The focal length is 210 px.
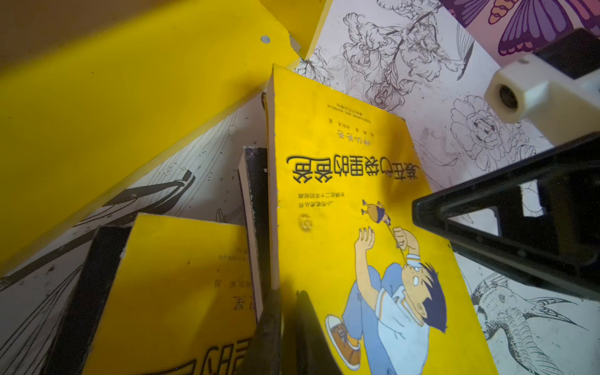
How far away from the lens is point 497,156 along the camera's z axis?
0.876 feet

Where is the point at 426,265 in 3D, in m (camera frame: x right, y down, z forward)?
(0.096, 0.054, 0.147)

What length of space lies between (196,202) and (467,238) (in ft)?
0.591

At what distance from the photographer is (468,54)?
0.318 m

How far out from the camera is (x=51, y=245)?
0.461 feet

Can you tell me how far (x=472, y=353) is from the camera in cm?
13.5

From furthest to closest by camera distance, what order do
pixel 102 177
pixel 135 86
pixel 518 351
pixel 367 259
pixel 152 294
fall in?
pixel 518 351 > pixel 135 86 > pixel 102 177 > pixel 367 259 > pixel 152 294

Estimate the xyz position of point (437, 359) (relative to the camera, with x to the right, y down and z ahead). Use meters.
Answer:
(0.085, 0.094, 0.120)

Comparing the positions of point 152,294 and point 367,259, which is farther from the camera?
point 367,259

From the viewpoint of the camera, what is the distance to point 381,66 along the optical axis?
0.872 ft

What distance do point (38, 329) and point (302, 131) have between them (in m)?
0.198

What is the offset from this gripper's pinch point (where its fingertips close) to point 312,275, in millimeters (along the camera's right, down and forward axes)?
(12, -9, 9)

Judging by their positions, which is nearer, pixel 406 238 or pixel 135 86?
pixel 406 238

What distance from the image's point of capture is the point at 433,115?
26.2 centimetres

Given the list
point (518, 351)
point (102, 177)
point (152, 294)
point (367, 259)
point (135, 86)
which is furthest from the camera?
point (518, 351)

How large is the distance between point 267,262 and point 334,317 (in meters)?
0.041

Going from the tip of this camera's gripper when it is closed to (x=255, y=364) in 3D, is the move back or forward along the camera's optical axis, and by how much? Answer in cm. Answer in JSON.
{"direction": "back", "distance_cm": 3.6}

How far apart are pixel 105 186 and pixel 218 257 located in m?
0.103

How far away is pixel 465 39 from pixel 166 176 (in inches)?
17.86

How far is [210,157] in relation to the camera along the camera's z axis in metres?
0.182

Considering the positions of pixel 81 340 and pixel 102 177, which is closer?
pixel 81 340

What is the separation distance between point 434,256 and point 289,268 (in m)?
0.122

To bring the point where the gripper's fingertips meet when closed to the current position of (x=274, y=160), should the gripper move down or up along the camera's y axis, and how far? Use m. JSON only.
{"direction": "up", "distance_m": 0.063}

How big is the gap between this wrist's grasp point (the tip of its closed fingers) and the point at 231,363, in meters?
0.039

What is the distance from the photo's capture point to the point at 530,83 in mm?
133

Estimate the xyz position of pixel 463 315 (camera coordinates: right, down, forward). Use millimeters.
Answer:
(121, 85, 145)

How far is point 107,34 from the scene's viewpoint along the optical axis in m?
0.178
